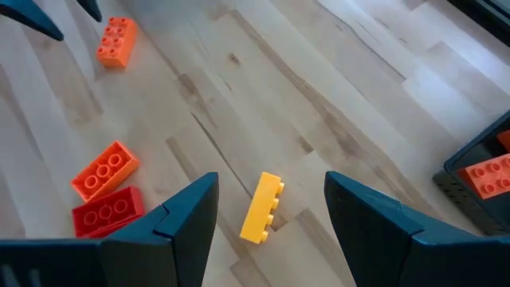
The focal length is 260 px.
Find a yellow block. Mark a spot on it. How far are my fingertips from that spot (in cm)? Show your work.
Where the fingertips would meet: at (278, 186), depth ≈ 10.9 cm
Yellow block: at (263, 208), depth ≈ 24.3 cm
Ahead = object depth - fingertip depth = 24.3 - 10.9 = 13.4 cm
Right of the fingertips ≈ -0.1 cm
Down from the fingertips ≈ 4.4 cm
Straight-line distance = √(ahead² + right² + down²) = √(13.4² + (-0.1)² + 4.4²) = 14.1 cm
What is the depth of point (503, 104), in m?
0.29
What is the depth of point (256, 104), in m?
0.31
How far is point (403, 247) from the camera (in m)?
0.06
